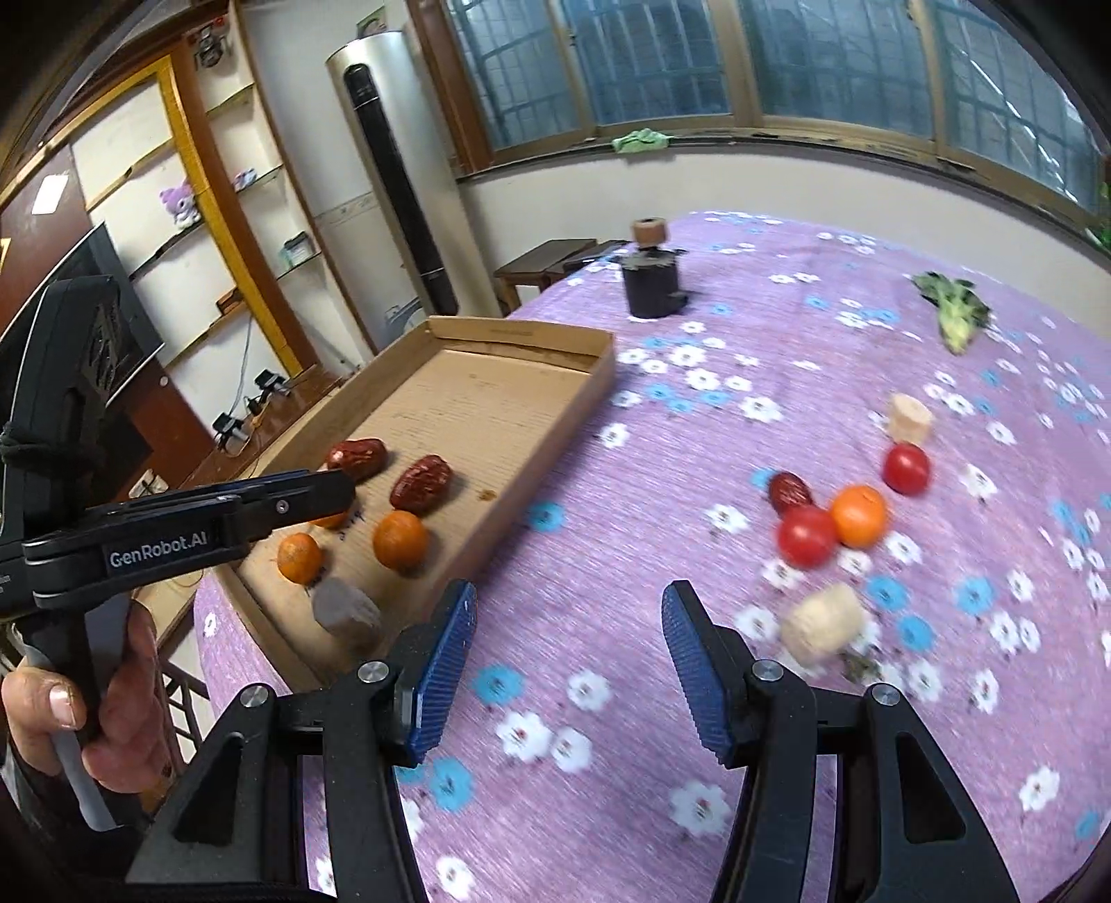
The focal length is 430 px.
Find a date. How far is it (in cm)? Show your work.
Position in the image: (422, 487)
Endpoints: (405, 470), (438, 503)
Apparent size = sqrt((438 - 405)^2 + (503 - 470)^2) = 47 px
True size ≈ 2.9 cm
Depth = focal length * true size / apparent size = 430 * 2.9 / 47 = 26.5 cm
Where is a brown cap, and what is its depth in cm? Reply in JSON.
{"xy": [650, 233], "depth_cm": 33.7}
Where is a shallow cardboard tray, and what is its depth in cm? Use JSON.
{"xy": [491, 396], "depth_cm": 33.2}
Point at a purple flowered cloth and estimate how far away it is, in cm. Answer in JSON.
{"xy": [569, 779], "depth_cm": 14.4}
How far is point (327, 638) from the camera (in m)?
0.212
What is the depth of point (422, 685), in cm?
7.3
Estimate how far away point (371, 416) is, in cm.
35.1
